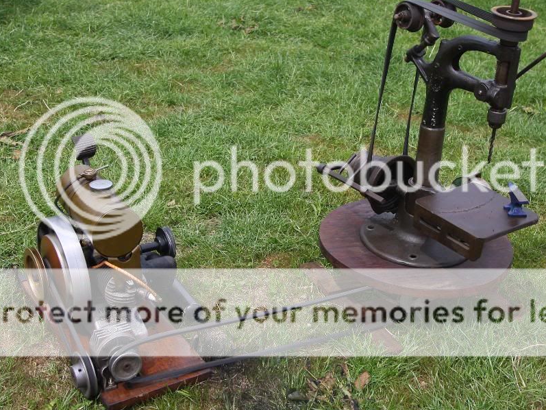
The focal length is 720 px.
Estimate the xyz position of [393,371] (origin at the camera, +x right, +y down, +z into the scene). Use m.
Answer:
(0.45, 0.62, 2.67)

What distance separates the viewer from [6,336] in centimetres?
282

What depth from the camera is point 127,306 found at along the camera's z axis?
2636mm

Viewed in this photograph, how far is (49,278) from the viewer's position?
2663 millimetres

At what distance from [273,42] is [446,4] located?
320 cm

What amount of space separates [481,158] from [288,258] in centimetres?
158

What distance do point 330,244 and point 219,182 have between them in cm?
119

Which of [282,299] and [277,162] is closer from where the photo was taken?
[282,299]

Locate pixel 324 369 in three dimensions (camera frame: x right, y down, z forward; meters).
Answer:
(0.19, 0.61, 2.68)

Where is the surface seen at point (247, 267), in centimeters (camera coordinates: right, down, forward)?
(-12, 28, 330)

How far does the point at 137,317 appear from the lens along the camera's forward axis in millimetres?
2597

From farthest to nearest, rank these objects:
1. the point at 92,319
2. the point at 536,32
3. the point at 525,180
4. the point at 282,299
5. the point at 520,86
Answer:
the point at 536,32
the point at 520,86
the point at 525,180
the point at 282,299
the point at 92,319

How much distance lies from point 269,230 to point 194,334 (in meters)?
0.85

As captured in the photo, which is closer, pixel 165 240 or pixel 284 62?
pixel 165 240

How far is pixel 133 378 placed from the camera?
8.13 ft

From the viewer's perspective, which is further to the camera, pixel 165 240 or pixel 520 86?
pixel 520 86

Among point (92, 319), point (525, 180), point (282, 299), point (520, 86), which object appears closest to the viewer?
point (92, 319)

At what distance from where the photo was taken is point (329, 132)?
4.48m

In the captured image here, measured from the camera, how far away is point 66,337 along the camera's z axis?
266 centimetres

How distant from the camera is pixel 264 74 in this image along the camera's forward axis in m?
5.12

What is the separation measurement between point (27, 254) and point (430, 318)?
5.33 feet

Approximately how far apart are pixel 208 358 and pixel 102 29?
3.70 metres

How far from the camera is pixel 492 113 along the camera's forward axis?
2.42 m
